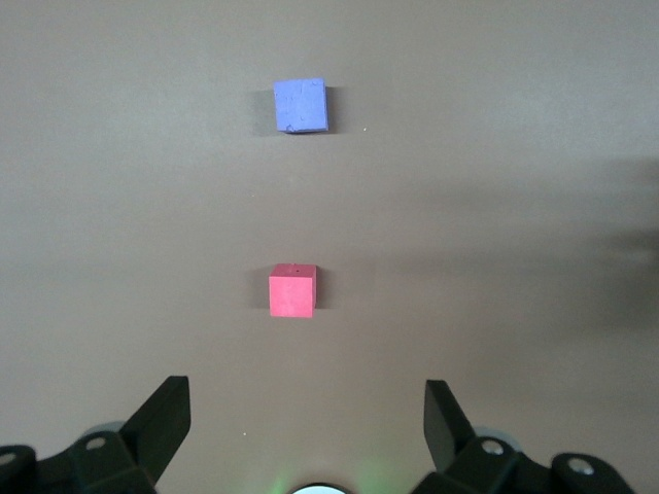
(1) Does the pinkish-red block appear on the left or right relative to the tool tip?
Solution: left
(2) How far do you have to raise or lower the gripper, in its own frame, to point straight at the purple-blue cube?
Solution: 220 mm up
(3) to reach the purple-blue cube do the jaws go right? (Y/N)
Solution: N
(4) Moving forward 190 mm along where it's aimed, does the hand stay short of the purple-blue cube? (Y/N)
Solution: Y
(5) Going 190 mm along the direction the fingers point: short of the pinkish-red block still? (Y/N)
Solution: Y
